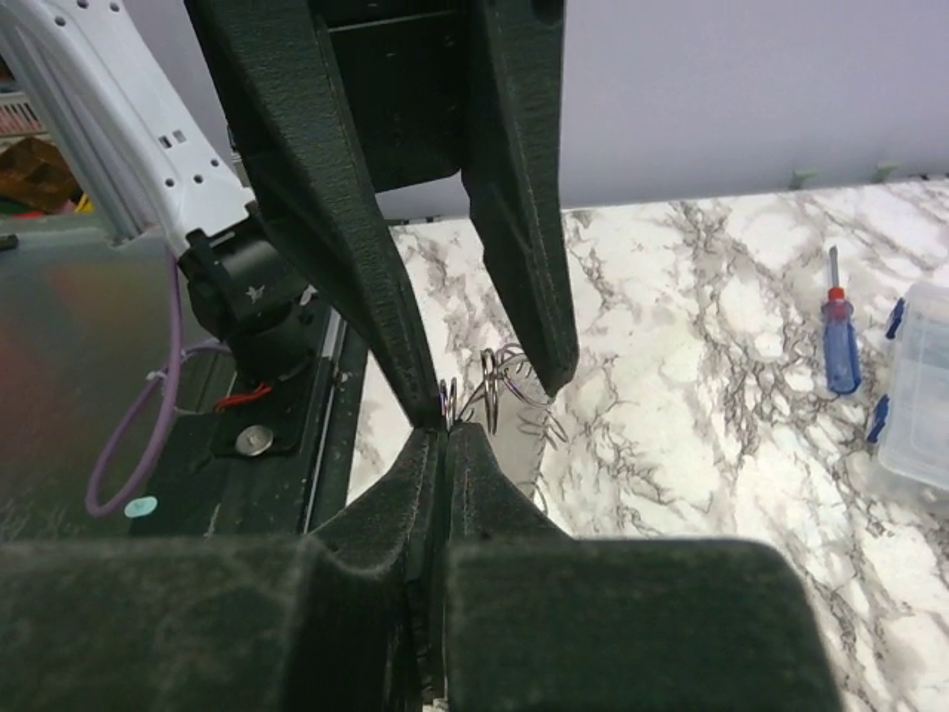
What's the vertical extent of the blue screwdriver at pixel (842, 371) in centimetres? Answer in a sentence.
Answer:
It's 2.2 centimetres tall.
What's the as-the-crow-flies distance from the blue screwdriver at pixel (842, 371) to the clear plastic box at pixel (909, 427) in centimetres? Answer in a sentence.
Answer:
It comes to 8.4 centimetres.
